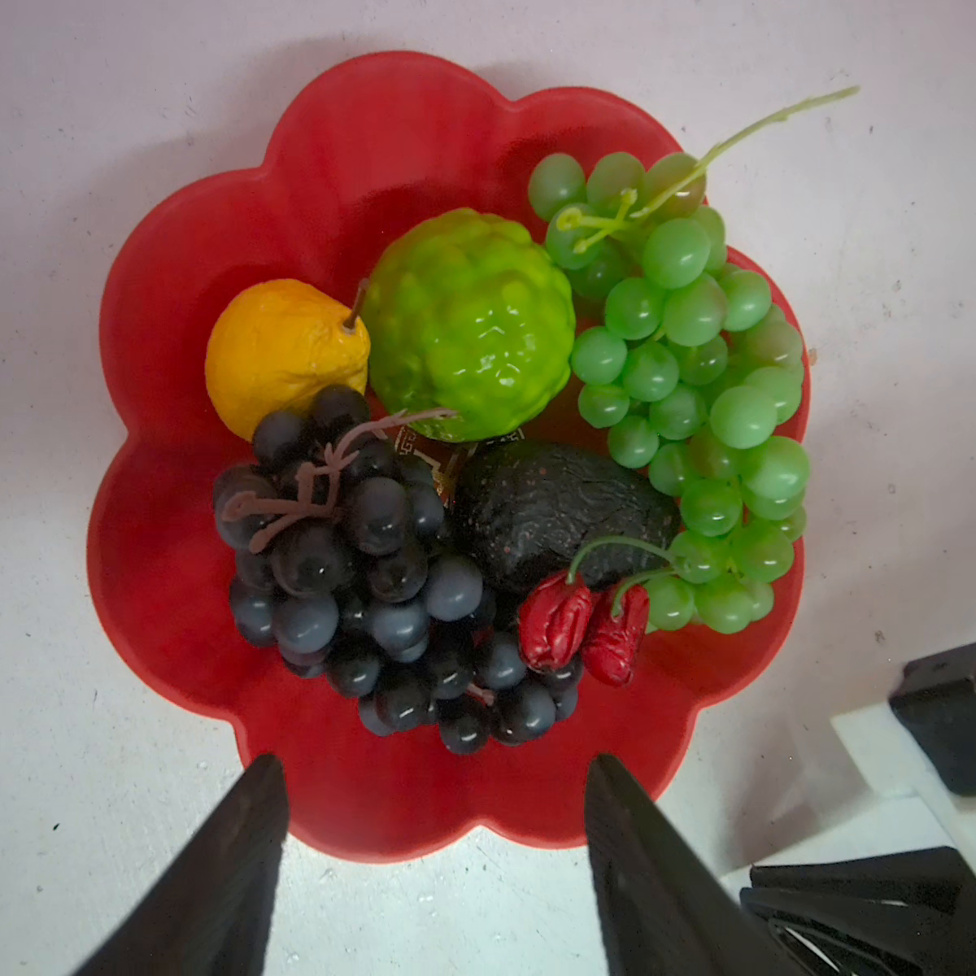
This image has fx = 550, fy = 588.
[INFO] the bumpy lime-green ball offset from the gripper tips along pointing direction: 4.1 in
[INFO] delta to the avocado (gripper frame): right: 1.6 in / up: 0.1 in / forward: 3.8 in
[INFO] the yellow fruit relative to gripper: left: 1.7 in / up: 1.9 in / forward: 3.9 in
[INFO] the bumpy lime-green ball sideways correction: right: 0.5 in
[INFO] up-down alignment to the bumpy lime-green ball, tool frame: up: 2.2 in
